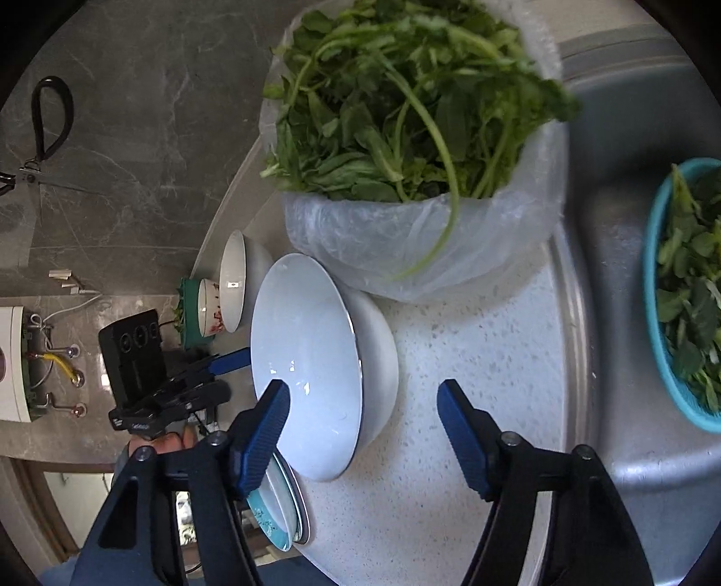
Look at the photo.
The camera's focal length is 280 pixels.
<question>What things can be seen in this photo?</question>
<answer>There are leafy greens, a plastic bag, white bowls, plates, a blue basin, a sink, scissors and gripper fingers.</answer>
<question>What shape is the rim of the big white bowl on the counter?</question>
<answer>The rim of the big white bowl is round.</answer>
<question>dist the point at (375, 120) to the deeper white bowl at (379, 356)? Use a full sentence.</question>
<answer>The real-world distance between the point at (375, 120) and the deeper white bowl at (379, 356) is approximately 11.1 cm.</answer>
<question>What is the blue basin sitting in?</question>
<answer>The blue basin is sitting in the metal sink.</answer>
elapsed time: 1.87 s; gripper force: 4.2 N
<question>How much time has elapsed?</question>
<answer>The elapsed time is 1.87 s.</answer>
